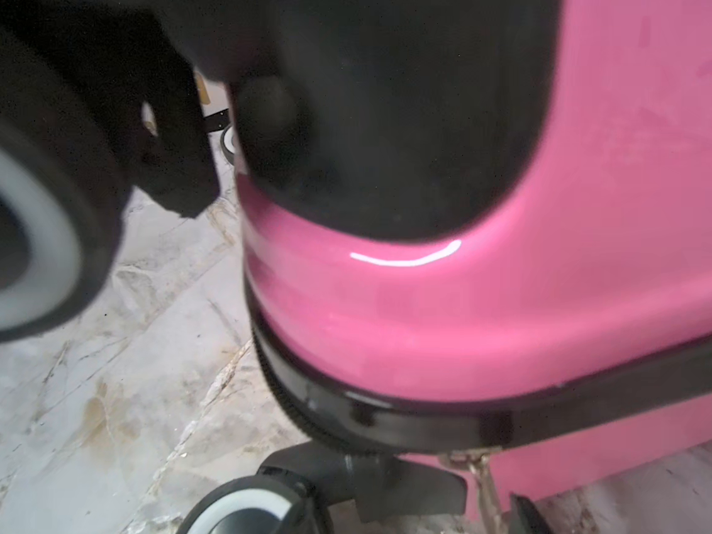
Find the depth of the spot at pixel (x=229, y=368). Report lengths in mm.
approximately 283mm

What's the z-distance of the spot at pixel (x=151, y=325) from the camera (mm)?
approximately 326mm

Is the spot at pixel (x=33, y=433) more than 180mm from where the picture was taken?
yes

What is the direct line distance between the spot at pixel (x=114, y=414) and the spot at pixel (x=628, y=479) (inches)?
approximately 11.4in

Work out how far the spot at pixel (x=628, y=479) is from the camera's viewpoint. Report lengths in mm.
approximately 186mm

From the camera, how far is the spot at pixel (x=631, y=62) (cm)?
approximately 4.9cm

